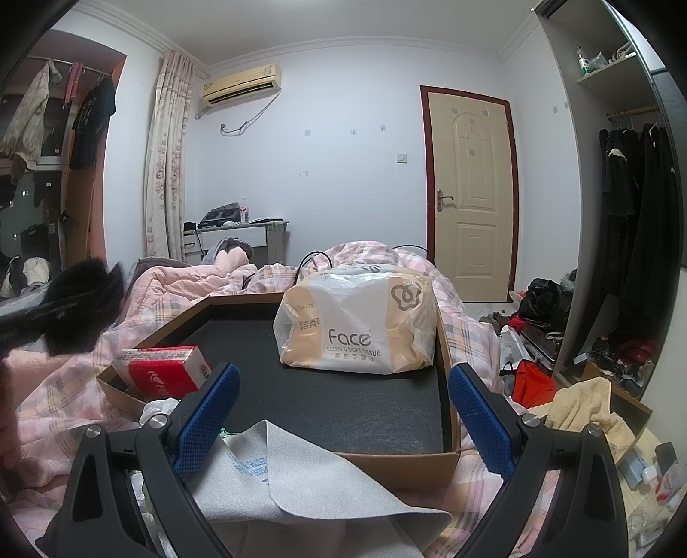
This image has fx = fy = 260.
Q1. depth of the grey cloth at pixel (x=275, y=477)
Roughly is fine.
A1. 8 centimeters.

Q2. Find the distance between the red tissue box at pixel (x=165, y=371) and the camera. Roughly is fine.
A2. 17 centimeters.

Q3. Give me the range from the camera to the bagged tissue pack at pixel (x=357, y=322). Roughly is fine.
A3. 21 centimeters.

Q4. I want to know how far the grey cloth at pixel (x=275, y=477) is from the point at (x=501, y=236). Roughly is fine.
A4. 256 centimeters.

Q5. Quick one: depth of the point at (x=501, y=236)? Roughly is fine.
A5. 208 centimeters.

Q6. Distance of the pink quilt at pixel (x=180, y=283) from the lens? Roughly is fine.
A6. 54 centimeters.

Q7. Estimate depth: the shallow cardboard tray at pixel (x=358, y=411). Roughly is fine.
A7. 17 centimeters.

